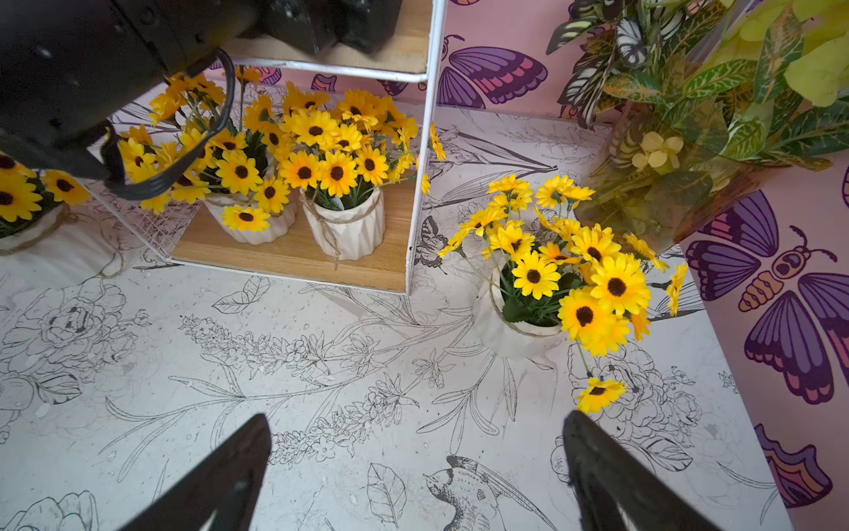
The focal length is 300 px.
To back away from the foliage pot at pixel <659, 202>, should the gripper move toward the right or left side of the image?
Left.
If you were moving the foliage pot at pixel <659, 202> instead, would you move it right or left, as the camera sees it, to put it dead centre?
Left.
